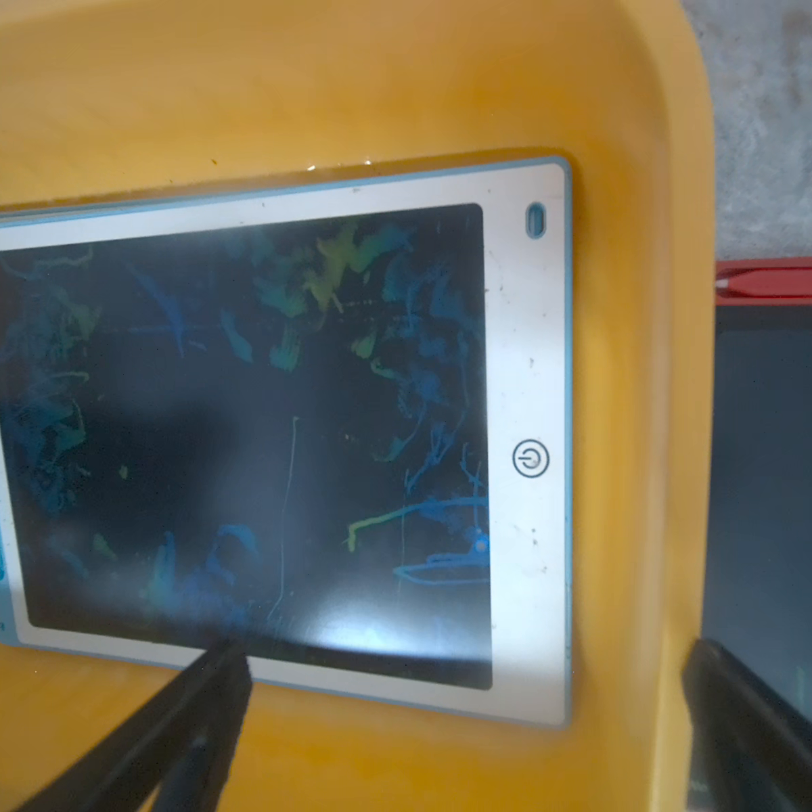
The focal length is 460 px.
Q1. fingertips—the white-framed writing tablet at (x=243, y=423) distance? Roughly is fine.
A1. 5 inches.

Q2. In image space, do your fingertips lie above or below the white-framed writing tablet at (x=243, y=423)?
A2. Below.

